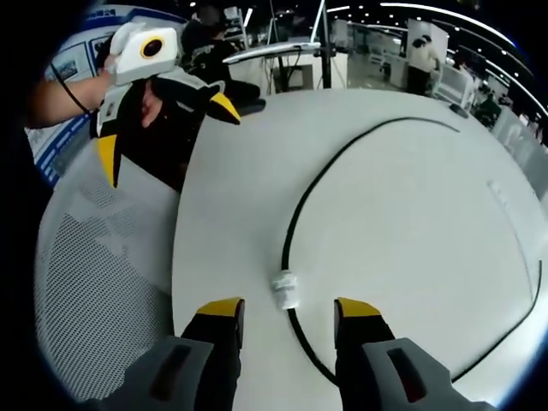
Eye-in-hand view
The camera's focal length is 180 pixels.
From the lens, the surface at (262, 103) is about 357 millimeters away.
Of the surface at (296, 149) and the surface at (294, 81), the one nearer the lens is the surface at (296, 149).
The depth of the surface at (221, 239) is 188 millimeters.
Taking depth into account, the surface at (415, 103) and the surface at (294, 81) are 2030 millimeters apart.
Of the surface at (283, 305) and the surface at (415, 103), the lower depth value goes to the surface at (283, 305).
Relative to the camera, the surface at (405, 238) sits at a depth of 162 millimeters.
